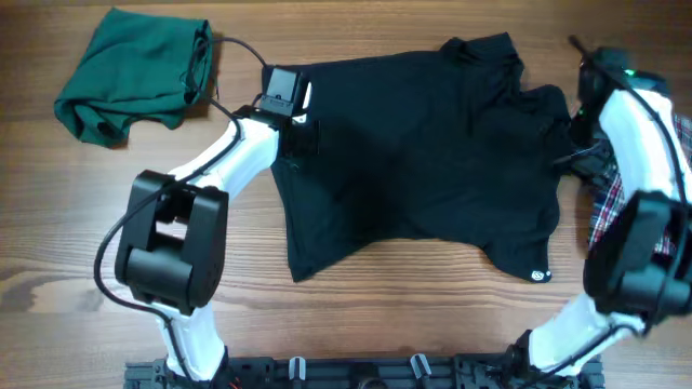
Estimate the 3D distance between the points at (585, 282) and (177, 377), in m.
0.53
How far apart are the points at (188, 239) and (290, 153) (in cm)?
38.8
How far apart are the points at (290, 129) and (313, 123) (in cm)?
16.5
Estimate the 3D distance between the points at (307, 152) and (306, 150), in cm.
0.4
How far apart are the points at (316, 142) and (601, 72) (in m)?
0.44
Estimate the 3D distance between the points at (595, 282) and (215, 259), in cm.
38.8
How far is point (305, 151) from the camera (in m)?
0.84
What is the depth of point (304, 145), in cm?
84.4
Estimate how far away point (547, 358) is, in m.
0.64
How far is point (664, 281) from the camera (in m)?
0.48
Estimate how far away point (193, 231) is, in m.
0.48
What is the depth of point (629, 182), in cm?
52.2
